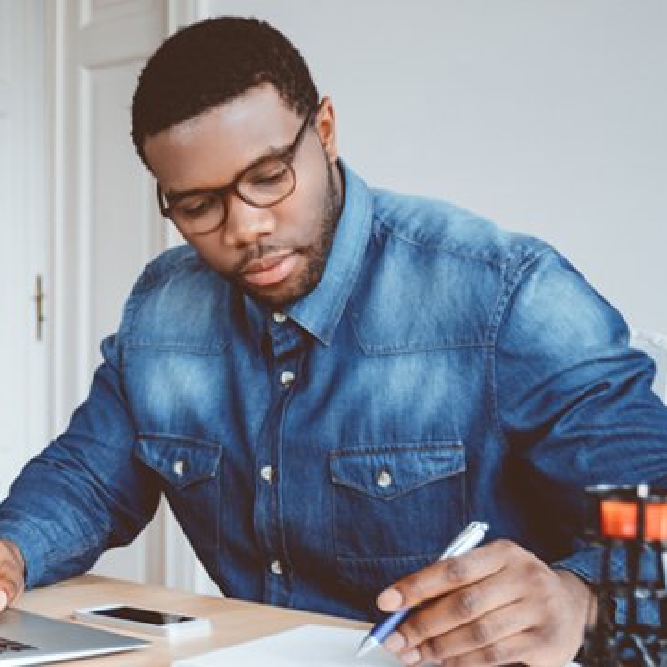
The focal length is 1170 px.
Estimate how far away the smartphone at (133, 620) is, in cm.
106.9
